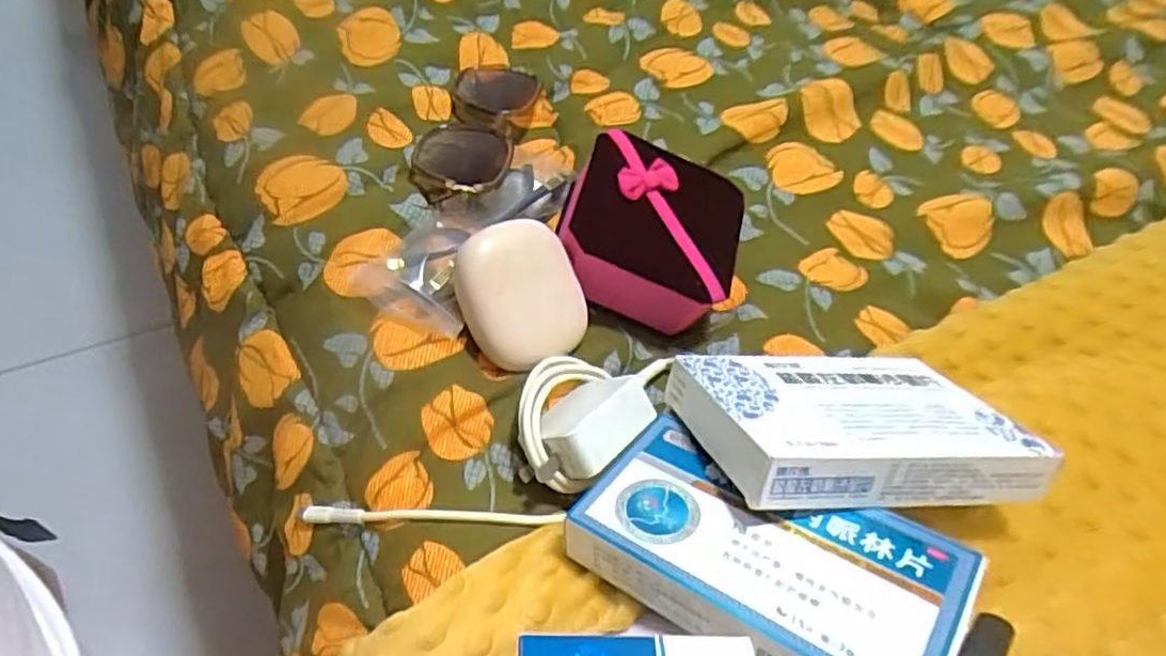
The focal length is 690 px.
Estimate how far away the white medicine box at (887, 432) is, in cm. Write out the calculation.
Opposite edges: (696, 441), (1050, 444)
True size ≈ 15.9 cm
Size in the image = √((1050 - 696)² + (444 - 441)²) = 354 px
Depth = focal length · true size / size in the image = 690 · 15.9 / 354 = 31.0 cm
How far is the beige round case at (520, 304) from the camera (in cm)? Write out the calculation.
Opposite edges: (489, 226), (542, 361)
True size ≈ 7.7 cm
Size in the image = √((542 - 489)² + (361 - 226)²) = 145 px
Depth = focal length · true size / size in the image = 690 · 7.7 / 145 = 36.6 cm
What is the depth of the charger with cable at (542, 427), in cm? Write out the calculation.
Opposite edges: (300, 518), (672, 359)
True size ≈ 19.6 cm
Size in the image = √((672 - 300)² + (518 - 359)²) = 405 px
Depth = focal length · true size / size in the image = 690 · 19.6 / 405 = 33.4 cm
